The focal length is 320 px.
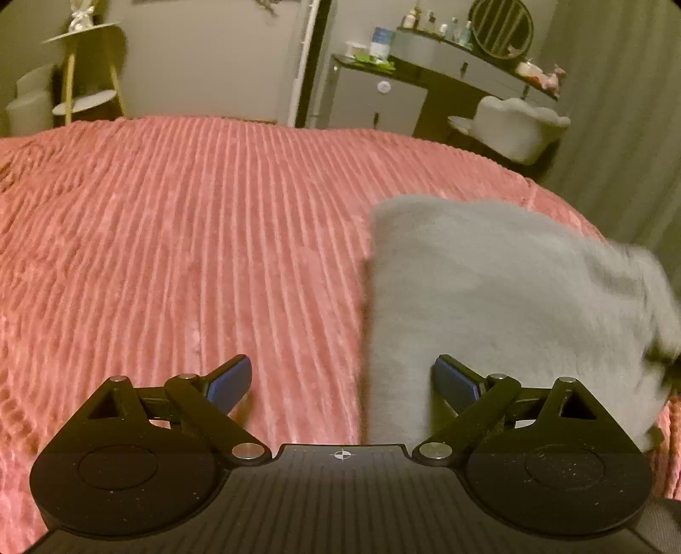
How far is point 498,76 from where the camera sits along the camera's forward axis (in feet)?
3.56

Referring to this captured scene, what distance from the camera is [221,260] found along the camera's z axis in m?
0.23

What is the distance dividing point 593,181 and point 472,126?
0.63 metres

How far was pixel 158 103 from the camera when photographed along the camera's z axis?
1.36 m

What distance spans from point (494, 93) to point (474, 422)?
5.166ft

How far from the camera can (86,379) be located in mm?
140

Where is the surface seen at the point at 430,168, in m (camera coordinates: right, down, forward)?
(0.142, -0.181, 0.465)

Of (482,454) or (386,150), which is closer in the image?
(482,454)

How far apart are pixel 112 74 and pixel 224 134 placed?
1.56 meters

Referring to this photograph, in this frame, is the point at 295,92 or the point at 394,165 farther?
the point at 295,92

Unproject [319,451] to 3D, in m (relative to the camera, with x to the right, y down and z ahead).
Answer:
(-0.005, 0.037, 0.062)

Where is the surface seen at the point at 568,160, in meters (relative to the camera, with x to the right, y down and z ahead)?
(1.111, -0.597, 1.161)

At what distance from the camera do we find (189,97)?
1.39 metres

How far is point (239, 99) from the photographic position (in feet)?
4.81

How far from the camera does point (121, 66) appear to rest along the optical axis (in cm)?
111.3

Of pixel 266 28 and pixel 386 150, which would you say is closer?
pixel 386 150

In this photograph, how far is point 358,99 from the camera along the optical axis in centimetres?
116.2

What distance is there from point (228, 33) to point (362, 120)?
2.919 ft

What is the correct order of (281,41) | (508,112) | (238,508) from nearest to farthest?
(238,508)
(508,112)
(281,41)

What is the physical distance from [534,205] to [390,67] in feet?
3.49

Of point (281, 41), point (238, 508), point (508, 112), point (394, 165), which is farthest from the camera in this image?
point (281, 41)

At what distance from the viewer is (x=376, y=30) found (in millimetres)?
1171

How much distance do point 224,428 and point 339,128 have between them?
4.509 ft
